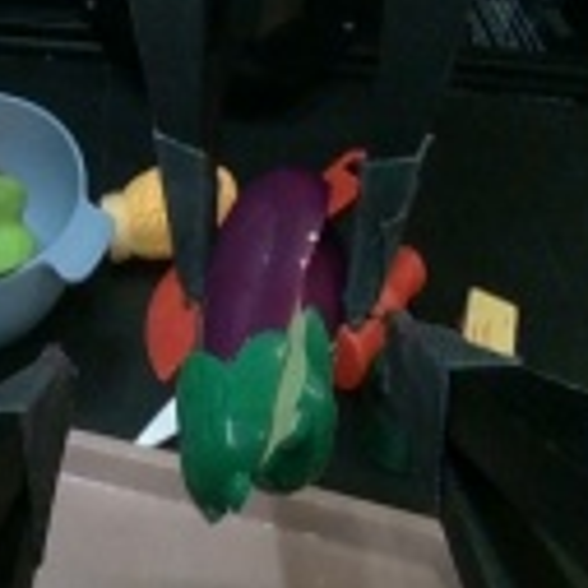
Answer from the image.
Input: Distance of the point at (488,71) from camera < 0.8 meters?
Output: Yep.
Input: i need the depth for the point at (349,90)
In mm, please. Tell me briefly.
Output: The point at (349,90) lies at roughly 569 millimeters from the camera.
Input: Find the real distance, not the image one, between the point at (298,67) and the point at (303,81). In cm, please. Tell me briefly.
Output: As the crow flies, the point at (298,67) to the point at (303,81) is 0.9 centimeters.
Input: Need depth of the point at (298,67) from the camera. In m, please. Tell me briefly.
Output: Seen from the camera, the point at (298,67) lies at a depth of 0.546 meters.
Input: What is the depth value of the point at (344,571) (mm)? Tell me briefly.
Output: Seen from the camera, the point at (344,571) lies at a depth of 332 millimeters.
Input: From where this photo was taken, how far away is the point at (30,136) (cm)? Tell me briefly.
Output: The distance between the lens and the point at (30,136) is 38.9 centimeters.
